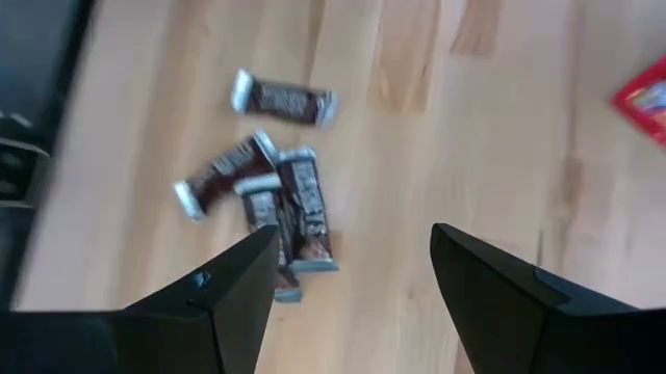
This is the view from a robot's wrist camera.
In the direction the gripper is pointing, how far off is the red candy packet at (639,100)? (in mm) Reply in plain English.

The forward distance from the fingertips along the gripper's pointing direction to the red candy packet at (639,100) is 140 mm.

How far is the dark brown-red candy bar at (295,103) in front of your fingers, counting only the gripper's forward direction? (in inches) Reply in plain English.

Along the tool axis, the dark brown-red candy bar at (295,103) sits beyond the tool tip by 6.1 in.

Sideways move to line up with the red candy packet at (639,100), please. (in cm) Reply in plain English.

Taken left-right from the claw, the red candy packet at (639,100) is located 20.0 cm right.

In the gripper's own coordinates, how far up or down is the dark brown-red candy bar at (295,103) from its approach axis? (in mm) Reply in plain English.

The TCP, moving up or down in gripper coordinates to center on the dark brown-red candy bar at (295,103), needs to go 25 mm up.

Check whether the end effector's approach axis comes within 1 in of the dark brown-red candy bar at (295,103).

no

